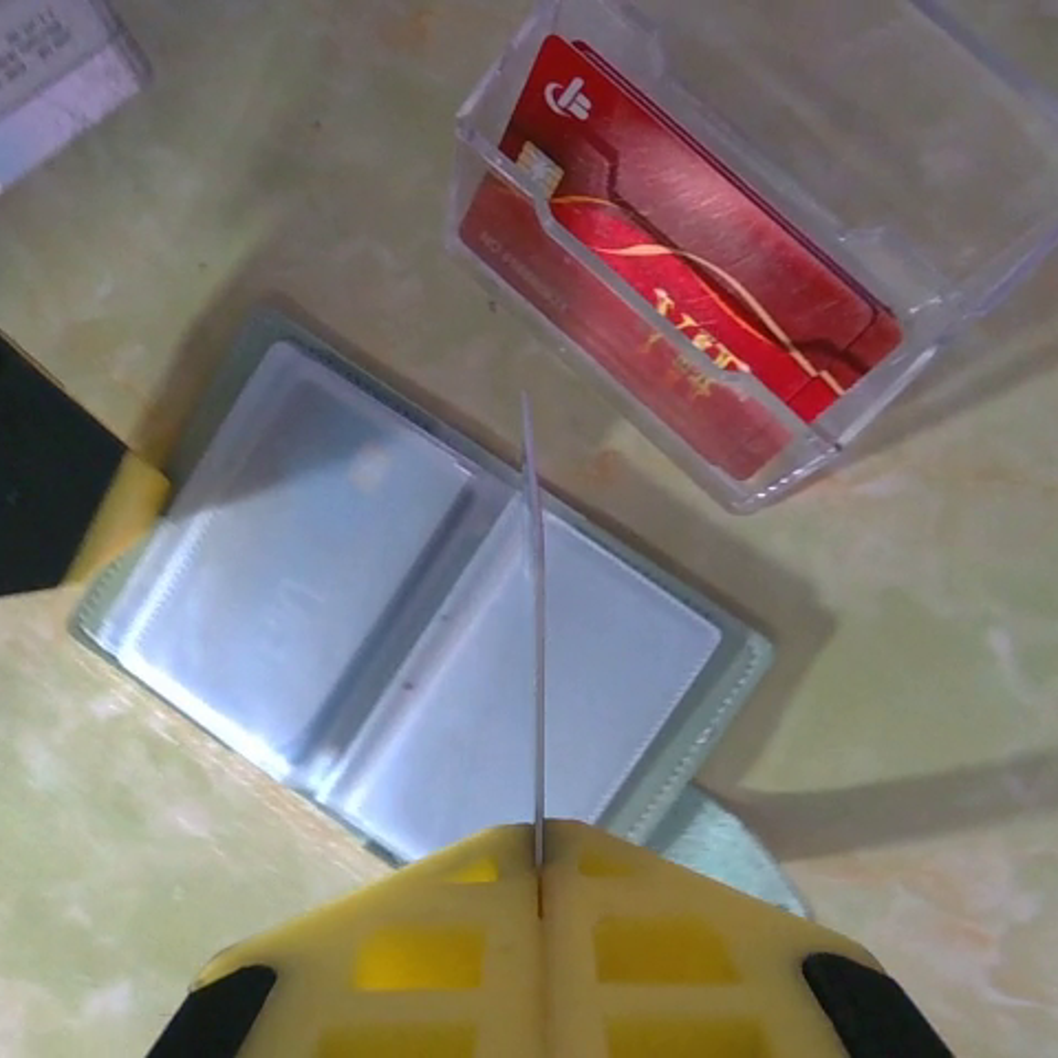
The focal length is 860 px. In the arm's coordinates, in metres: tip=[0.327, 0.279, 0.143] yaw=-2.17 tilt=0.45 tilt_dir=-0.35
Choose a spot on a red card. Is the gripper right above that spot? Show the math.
Red card: at (693, 265)
Going straight down, the gripper lands at: (593, 678)
Offset right in the picture ≈ 0.024 m
Offset up in the picture ≈ 0.092 m
Picture right, in the arm's axes = (cos(yaw), sin(yaw)) = (cos(-2.17), sin(-2.17)) = (-0.564, -0.826)
Picture up, in the arm's axes = (-sin(yaw), cos(yaw)) = (0.826, -0.564)
Move = offset right * picture right + offset up * picture up = 0.024 * (-0.564, -0.826) + 0.092 * (0.826, -0.564) = (0.062, -0.072) m
Target = tip + move = (0.327, 0.279) + (0.062, -0.072) = (0.389, 0.207) m
Distance to move = sqrt(0.062^2 + (-0.072)^2) = 0.095 m
Lined up (within 0.02 m)? 0.095 >= 0.02, so no
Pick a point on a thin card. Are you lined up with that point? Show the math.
Thin card: at (538, 657)
Going straight down, the gripper lands at: (593, 678)
Offset right in the picture ≈ -0.013 m
Offset up in the picture ≈ 0.005 m
Picture right, in the arm's axes = (cos(yaw), sin(yaw)) = (cos(-2.17), sin(-2.17)) = (-0.564, -0.826)
Picture up, in the arm's axes = (-sin(yaw), cos(yaw)) = (0.826, -0.564)
Move = offset right * picture right + offset up * picture up = -0.013 * (-0.564, -0.826) + 0.005 * (0.826, -0.564) = (0.011, 0.008) m
Target = tip + move = (0.327, 0.279) + (0.011, 0.008) = (0.338, 0.287) m
Distance to move = sqrt(0.011^2 + 0.008^2) = 0.014 m
Lined up (within 0.02 m)? 0.014 < 0.02, so yes
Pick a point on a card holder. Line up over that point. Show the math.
Card holder: at (329, 596)
Going straight down, the gripper lands at: (593, 678)
Offset right in the picture ≈ -0.066 m
Offset up in the picture ≈ 0.022 m
Picture right, in the arm's axes = (cos(yaw), sin(yaw)) = (cos(-2.17), sin(-2.17)) = (-0.564, -0.826)
Picture up, in the arm's axes = (-sin(yaw), cos(yaw)) = (0.826, -0.564)
Move = offset right * picture right + offset up * picture up = -0.066 * (-0.564, -0.826) + 0.022 * (0.826, -0.564) = (0.055, 0.042) m
Target = tip + move = (0.327, 0.279) + (0.055, 0.042) = (0.382, 0.321) m
Distance to move = sqrt(0.055^2 + 0.042^2) = 0.069 m
Lined up before the move (within 0.02 m)? 0.069 >= 0.02, so no
